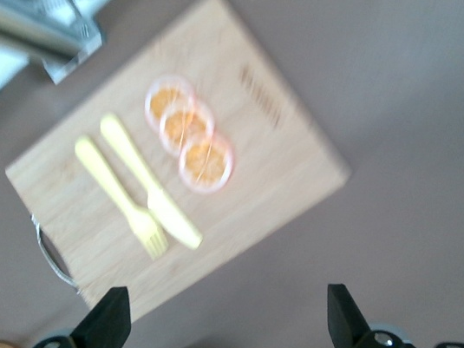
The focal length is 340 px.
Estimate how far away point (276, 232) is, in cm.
35.7
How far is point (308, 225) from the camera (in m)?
0.354
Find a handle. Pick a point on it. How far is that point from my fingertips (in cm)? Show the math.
Where the fingertips would meet: at (228, 290), depth ~ 16.4 cm
Handle: at (88, 154), depth ~ 37.2 cm
Ahead = object depth - fingertip depth = 37.2 - 16.4 = 20.8 cm
Right of the fingertips ~ -17.1 cm
Down from the fingertips ~ -7.5 cm
Straight-line distance = sqrt(ahead**2 + right**2 + down**2) = sqrt(20.8**2 + (-17.1)**2 + (-7.5)**2) = 28.0 cm
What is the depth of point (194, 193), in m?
0.358
